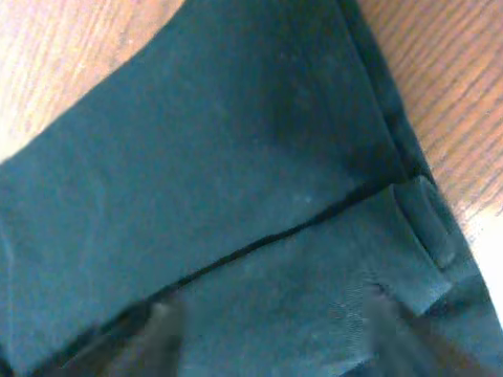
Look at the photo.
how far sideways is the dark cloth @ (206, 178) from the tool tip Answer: Best guess: 37 mm to the left.
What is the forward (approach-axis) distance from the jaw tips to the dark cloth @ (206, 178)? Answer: Around 92 mm forward.
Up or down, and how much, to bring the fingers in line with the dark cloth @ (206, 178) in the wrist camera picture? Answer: Should be 1 mm up.
